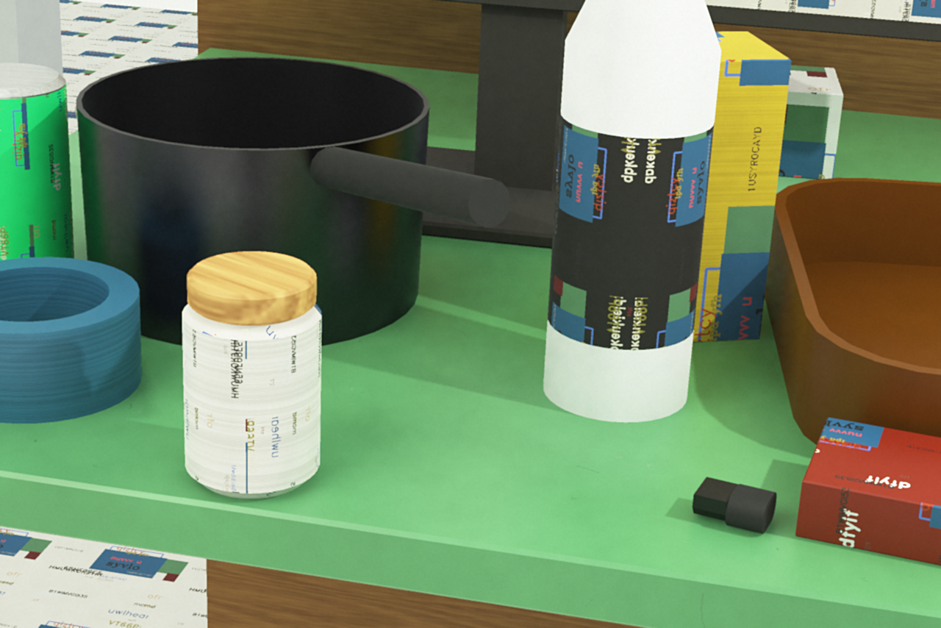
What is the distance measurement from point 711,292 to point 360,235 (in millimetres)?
199

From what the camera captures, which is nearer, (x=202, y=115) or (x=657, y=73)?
(x=657, y=73)

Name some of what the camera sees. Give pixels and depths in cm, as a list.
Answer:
- jar (251, 373): 76.5 cm
- pot (267, 191): 91.4 cm

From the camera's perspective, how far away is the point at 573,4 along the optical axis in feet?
3.75

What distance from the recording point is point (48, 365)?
847 millimetres

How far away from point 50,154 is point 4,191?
33mm

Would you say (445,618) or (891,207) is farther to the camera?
(445,618)

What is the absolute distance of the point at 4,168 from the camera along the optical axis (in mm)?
981

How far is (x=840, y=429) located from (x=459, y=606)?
3.161 ft

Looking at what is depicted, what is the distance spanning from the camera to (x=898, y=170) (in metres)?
1.32

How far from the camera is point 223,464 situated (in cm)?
78.3

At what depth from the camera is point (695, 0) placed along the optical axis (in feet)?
2.71

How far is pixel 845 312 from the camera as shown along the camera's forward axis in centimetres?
103.3

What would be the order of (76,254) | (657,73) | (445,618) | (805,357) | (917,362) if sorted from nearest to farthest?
(657,73), (805,357), (917,362), (76,254), (445,618)

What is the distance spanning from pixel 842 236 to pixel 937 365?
0.17 metres

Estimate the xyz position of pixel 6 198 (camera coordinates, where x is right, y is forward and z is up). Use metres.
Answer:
(-0.263, 0.988, 0.066)

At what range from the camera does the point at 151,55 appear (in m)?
5.26

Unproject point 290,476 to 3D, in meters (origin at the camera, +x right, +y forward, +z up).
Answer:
(-0.082, 0.791, -0.074)
